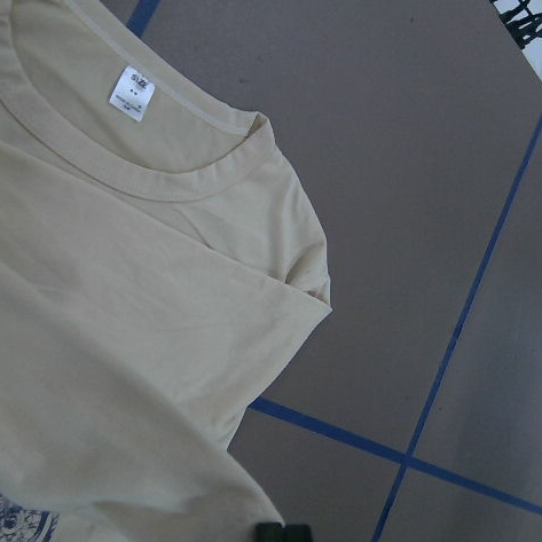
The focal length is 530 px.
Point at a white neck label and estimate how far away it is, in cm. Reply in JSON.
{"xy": [132, 92], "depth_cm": 30.3}
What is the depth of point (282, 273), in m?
0.383
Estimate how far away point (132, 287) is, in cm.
31.6
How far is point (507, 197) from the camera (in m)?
0.540
